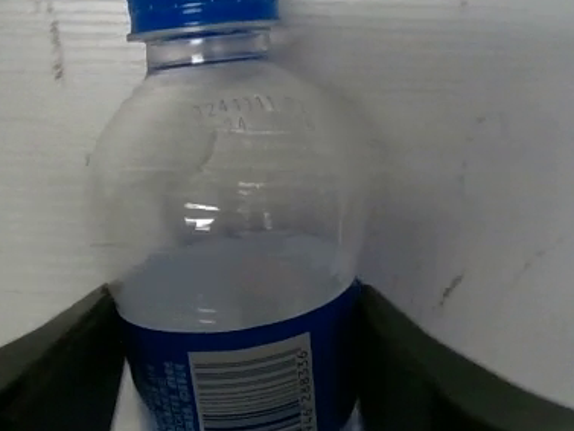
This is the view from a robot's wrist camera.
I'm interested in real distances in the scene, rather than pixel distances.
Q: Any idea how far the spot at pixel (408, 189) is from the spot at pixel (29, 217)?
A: approximately 107mm
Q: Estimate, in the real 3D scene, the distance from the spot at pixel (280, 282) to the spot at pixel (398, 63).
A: approximately 69mm
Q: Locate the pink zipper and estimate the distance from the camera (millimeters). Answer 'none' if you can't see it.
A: none
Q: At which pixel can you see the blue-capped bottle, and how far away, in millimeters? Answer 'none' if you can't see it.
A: (229, 213), 117mm
